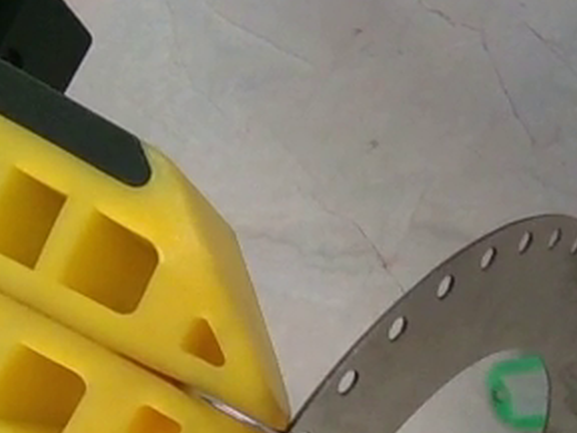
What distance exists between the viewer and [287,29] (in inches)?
14.70

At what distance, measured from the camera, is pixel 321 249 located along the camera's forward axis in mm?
307

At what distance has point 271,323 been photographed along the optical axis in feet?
0.986

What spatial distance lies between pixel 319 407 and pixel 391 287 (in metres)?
0.182

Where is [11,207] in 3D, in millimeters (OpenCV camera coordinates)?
(-35, -1, 97)

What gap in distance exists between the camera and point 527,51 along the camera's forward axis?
0.309 metres

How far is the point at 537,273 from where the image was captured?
0.141 m

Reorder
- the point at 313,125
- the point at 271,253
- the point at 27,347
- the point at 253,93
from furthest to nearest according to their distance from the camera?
the point at 253,93
the point at 313,125
the point at 271,253
the point at 27,347

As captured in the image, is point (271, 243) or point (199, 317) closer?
point (199, 317)

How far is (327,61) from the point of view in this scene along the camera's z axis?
1.158ft

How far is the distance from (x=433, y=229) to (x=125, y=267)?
202mm

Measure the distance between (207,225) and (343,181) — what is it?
21.7cm

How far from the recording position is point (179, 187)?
101 millimetres

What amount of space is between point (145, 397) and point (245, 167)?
0.253 meters

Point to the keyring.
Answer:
(417, 363)

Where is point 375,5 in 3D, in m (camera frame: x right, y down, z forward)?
(0.037, -0.090, 0.356)

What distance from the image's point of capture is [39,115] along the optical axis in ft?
0.326

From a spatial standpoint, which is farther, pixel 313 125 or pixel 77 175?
pixel 313 125
